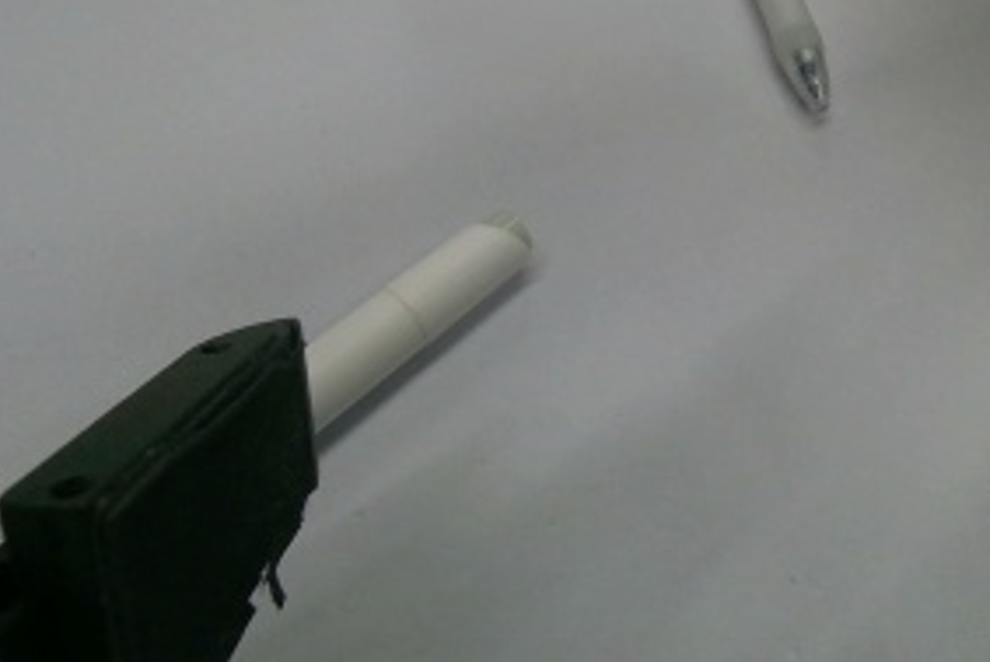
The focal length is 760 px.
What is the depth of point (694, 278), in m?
0.154
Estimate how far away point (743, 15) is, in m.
0.201
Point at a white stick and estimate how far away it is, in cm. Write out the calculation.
Position in the image: (418, 306)
Edge pixels: (384, 284), (432, 345)
Span in the image = sqrt((432 - 384)**2 + (345 - 284)**2) = 78 px
Actual span ~ 1.3 cm
Depth = focal length * actual span / span in the image = 760 * 1.3 / 78 = 12.7 cm
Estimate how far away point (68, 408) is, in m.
0.127
